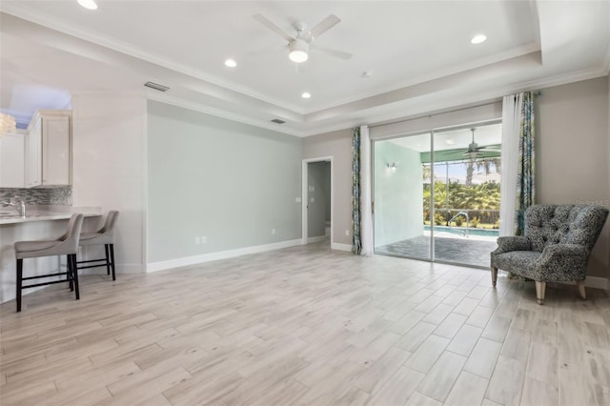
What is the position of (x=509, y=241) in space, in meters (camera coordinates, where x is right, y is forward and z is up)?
(2.81, 3.72, -0.53)

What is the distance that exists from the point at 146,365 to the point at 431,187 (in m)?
5.05

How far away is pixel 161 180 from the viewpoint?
15.2 ft

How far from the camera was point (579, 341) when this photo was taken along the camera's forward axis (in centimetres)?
224

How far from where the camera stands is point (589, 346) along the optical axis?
7.09 ft

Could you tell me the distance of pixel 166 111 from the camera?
15.3 ft

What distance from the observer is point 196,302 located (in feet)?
10.3

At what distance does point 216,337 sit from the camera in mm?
2340

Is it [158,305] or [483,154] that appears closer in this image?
[158,305]

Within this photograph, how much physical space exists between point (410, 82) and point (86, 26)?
4501 mm

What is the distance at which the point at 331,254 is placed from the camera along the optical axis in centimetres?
583

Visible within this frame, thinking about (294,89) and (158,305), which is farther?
(294,89)

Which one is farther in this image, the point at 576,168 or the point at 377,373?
the point at 576,168

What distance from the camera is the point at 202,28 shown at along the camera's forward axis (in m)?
3.17

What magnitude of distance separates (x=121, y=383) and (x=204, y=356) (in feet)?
1.71

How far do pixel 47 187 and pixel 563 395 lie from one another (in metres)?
7.44

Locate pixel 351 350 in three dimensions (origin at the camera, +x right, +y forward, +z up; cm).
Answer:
(36, 213, -116)

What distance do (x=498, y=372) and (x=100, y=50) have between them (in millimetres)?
5134

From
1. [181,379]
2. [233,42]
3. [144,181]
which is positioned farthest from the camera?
[144,181]

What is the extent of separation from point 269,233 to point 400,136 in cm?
359

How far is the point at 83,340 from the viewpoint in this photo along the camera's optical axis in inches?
90.6

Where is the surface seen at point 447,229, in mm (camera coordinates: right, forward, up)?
(3080, 5844, -567)

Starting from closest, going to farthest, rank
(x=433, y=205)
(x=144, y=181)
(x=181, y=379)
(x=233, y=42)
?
(x=181, y=379) < (x=233, y=42) < (x=144, y=181) < (x=433, y=205)
